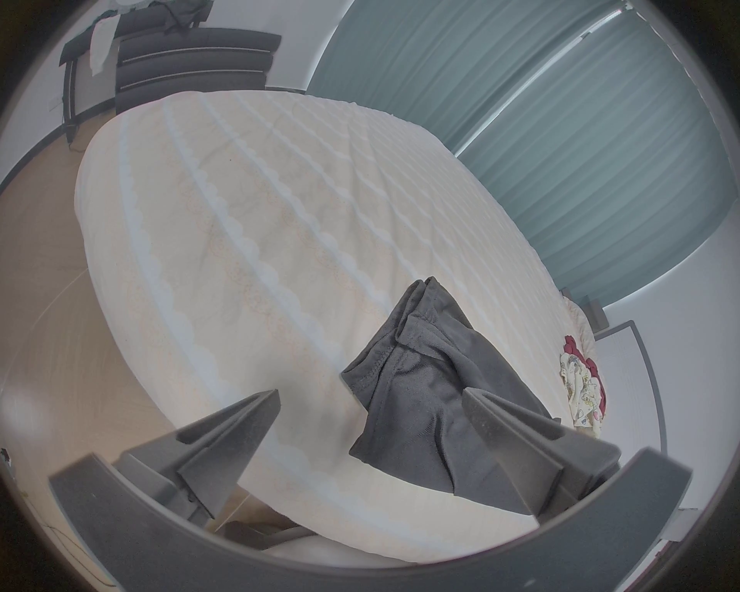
**From the camera's point of view, which is nearer: the point at x=258, y=328 or the point at x=537, y=182?**
The point at x=258, y=328

**What's the camera depth reading for the point at x=366, y=111? Round it. Write numbers in words.**
Fifty-seven centimetres

**How far is the point at x=537, y=182 from the point at x=366, y=111? Round it. Write numbers in words.**
One hundred twenty-six centimetres

**Measured from the camera, is the point at x=370, y=175 farther than the point at x=263, y=305?**
Yep

**farther from camera: the point at x=451, y=138 or the point at x=318, y=170?**
The point at x=451, y=138

**Estimate how far the point at x=370, y=175 lies from the point at x=263, y=305 in the physical scene. Round it. Write numbers in words.**
Twenty-nine centimetres

